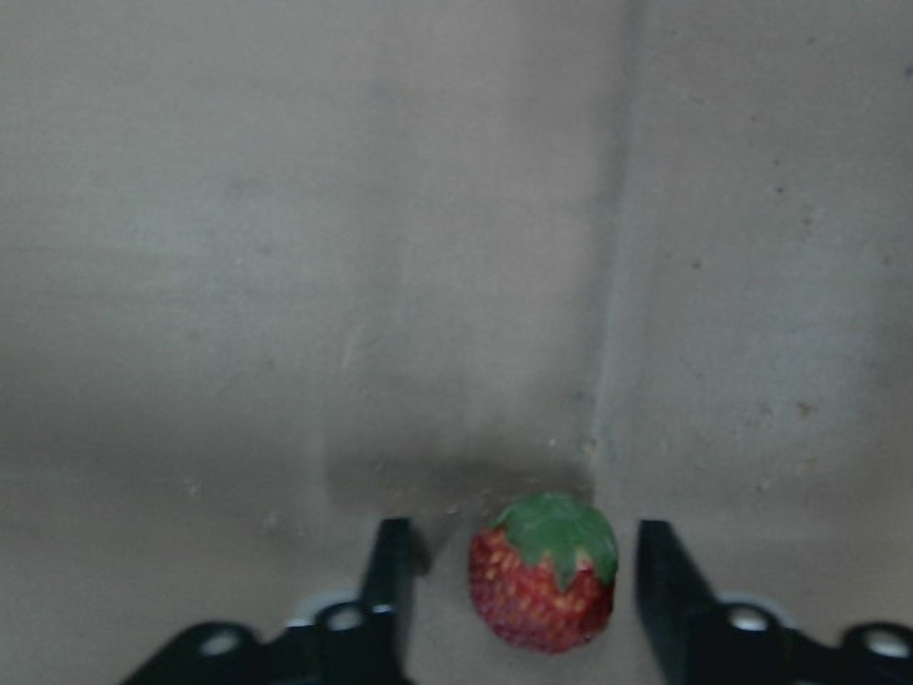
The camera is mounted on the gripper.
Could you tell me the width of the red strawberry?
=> Best guess: 0.028 m.
